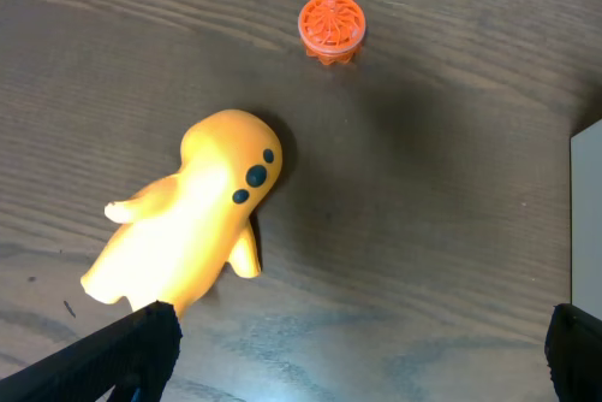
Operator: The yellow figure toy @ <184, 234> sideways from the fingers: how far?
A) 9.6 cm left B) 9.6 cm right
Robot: A
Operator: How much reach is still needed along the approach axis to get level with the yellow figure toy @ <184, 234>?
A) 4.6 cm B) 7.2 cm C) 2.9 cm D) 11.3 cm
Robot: D
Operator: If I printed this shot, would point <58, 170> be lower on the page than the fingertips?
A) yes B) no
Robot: B
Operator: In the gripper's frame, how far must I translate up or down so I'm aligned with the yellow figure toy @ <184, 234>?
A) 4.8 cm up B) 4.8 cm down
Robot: B
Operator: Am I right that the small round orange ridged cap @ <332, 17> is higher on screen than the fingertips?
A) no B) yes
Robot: B
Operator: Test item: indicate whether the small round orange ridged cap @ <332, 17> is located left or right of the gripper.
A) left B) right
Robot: A
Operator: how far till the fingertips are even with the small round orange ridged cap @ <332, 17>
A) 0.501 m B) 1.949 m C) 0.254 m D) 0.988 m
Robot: C
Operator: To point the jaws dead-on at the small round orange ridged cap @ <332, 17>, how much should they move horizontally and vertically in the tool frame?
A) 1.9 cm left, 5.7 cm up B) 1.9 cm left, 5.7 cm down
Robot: A
